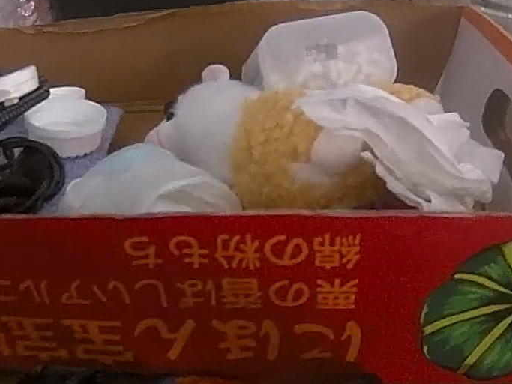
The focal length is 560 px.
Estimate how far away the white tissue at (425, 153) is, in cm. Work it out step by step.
True size: about 5.9 cm
Endpoints: (349, 86), (479, 201)
Size in pixels = sqrt((479 - 349)^2 + (201 - 86)^2) = 174 px
Depth = focal length * true size / size in pixels = 560 * 5.9 / 174 = 19.0 cm
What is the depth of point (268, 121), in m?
0.205
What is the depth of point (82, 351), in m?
0.169
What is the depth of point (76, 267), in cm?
14.4
